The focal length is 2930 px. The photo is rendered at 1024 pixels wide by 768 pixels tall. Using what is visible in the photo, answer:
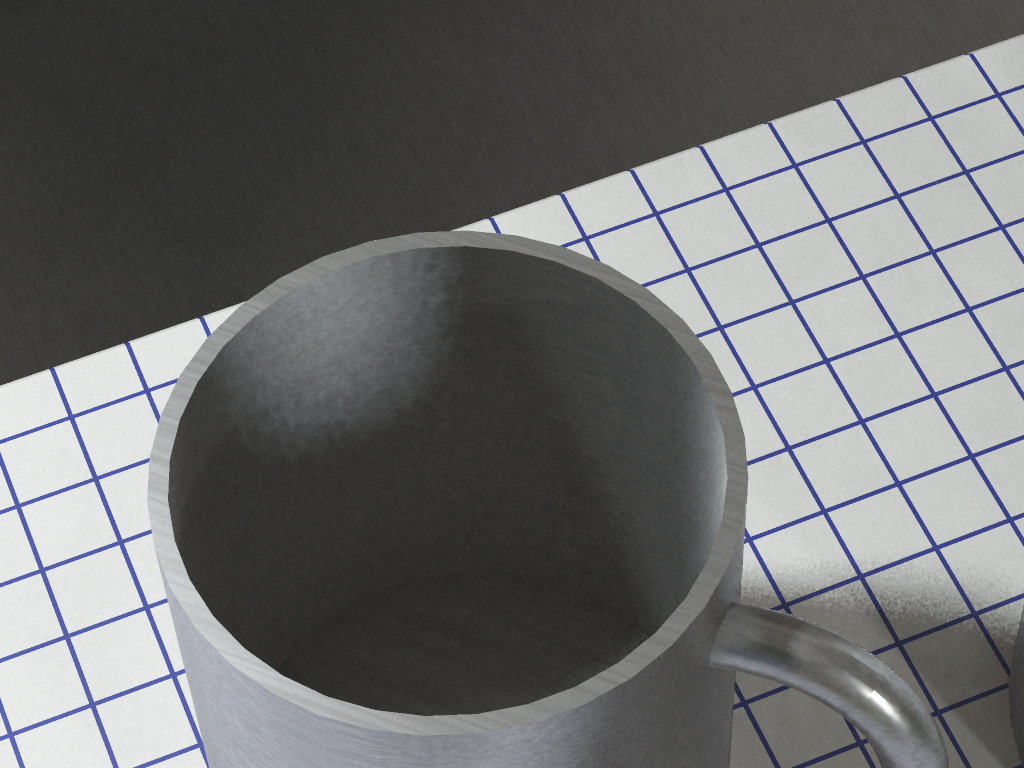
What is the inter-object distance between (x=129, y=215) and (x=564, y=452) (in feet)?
3.38

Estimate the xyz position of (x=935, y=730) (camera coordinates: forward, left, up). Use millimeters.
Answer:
(428, -62, -51)

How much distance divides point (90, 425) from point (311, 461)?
0.08m

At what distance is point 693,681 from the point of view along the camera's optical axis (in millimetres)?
424

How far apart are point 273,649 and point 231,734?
78mm

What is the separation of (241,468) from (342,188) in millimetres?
1042

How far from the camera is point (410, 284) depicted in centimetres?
45.4

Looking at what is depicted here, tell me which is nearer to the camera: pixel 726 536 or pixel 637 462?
pixel 726 536

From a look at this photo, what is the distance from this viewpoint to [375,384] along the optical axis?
473 millimetres

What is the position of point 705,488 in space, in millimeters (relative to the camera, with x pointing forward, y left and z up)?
(452, -30, -16)

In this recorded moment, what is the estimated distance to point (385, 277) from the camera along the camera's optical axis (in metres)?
0.45

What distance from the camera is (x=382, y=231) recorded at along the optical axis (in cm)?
148.1

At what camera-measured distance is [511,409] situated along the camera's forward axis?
0.48 metres

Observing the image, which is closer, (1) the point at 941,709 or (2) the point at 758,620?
(2) the point at 758,620

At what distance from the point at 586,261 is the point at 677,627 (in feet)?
0.21

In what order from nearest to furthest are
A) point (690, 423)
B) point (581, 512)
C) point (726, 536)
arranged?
point (726, 536), point (690, 423), point (581, 512)

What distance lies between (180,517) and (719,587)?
0.270 ft

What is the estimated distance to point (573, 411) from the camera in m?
0.48

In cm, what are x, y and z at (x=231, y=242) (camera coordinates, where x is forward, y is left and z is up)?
(148.0, 14.1, 7.1)

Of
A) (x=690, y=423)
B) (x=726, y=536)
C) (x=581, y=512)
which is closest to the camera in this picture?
(x=726, y=536)

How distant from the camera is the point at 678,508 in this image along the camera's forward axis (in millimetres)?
471

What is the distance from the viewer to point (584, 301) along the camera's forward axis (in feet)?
1.47

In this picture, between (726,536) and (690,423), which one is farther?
(690,423)
